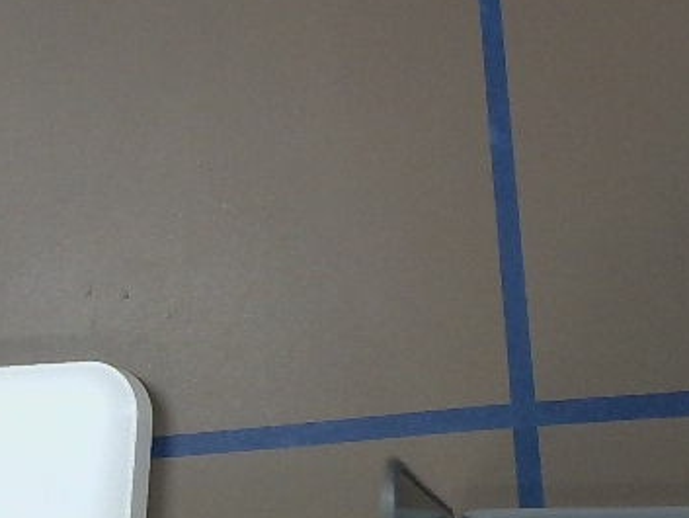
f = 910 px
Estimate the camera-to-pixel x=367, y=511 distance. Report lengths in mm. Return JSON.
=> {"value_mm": 376}
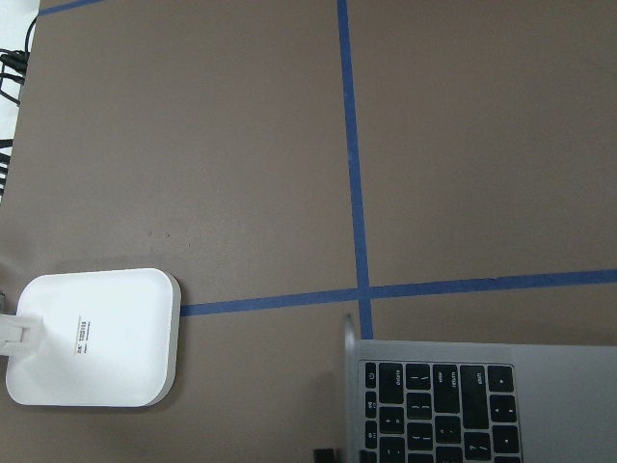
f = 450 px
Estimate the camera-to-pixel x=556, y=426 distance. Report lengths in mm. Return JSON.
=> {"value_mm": 294}
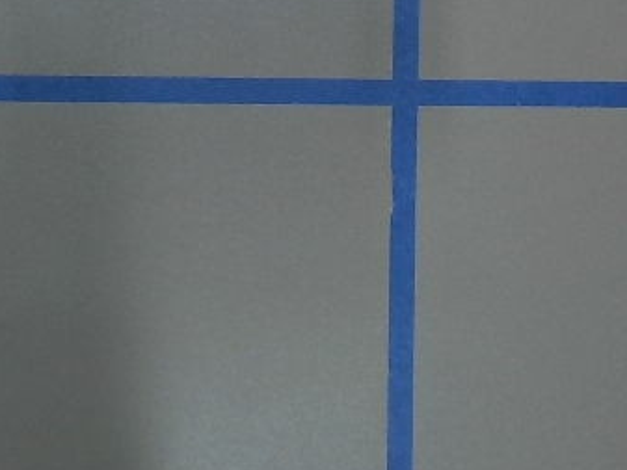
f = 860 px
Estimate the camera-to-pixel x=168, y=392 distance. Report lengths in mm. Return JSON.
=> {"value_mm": 337}
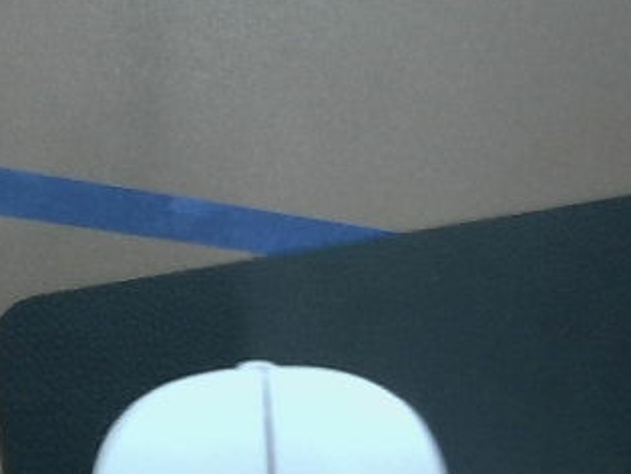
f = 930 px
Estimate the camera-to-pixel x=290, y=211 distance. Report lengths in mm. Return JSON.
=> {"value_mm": 217}
